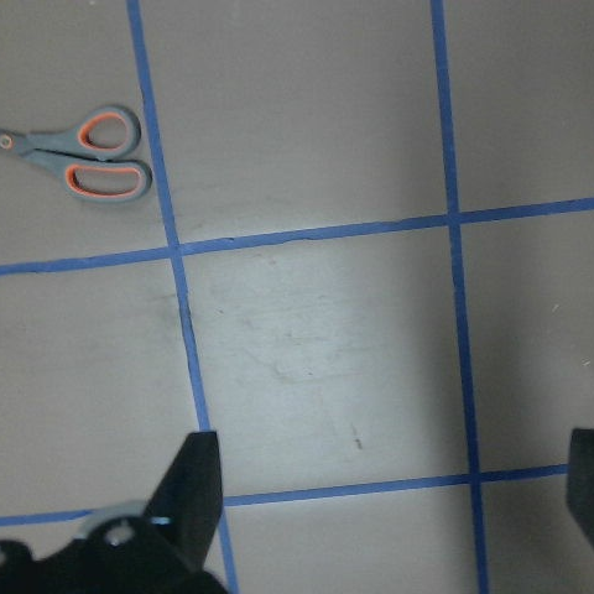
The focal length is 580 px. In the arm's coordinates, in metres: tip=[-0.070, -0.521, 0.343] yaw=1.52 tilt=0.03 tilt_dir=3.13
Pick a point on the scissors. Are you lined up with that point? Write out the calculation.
Scissors: at (68, 154)
Spot straight below the gripper: (376, 270)
Offset right in the picture ≈ -0.251 m
Offset up in the picture ≈ 0.100 m
Picture right, in the arm's axes = (cos(yaw), sin(yaw)) = (cos(1.52), sin(1.52)) = (0.051, 0.999)
Picture up, in the arm's axes = (-sin(yaw), cos(yaw)) = (-0.999, 0.051)
Move = offset right * picture right + offset up * picture up = -0.251 * (0.051, 0.999) + 0.100 * (-0.999, 0.051) = (-0.113, -0.246) m
Goal = tip + move = (-0.070, -0.521) + (-0.113, -0.246) = (-0.183, -0.767) m
Distance to move = sqrt((-0.113)^2 + (-0.246)^2) = 0.271 m
Lined up (within 0.02 m)? 0.271 >= 0.02, so no
